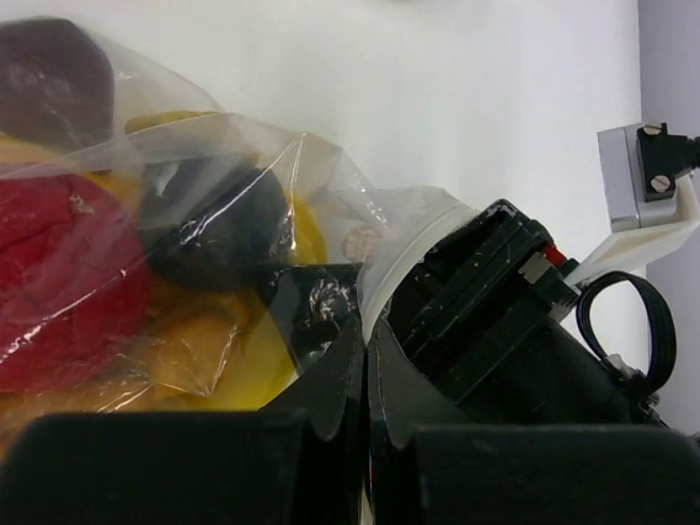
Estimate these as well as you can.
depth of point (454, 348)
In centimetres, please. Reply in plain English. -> The camera sees point (454, 348) at a depth of 17.0 centimetres.
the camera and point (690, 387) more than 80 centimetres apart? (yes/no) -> No
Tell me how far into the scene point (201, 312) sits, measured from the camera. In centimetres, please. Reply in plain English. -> Point (201, 312) appears at a camera distance of 21.2 centimetres.
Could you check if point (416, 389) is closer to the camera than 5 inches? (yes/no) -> Yes
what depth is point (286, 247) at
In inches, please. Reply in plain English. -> From the lens, point (286, 247) is about 8.8 inches away.
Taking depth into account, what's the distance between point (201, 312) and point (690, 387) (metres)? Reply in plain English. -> Point (201, 312) and point (690, 387) are 0.598 metres apart.
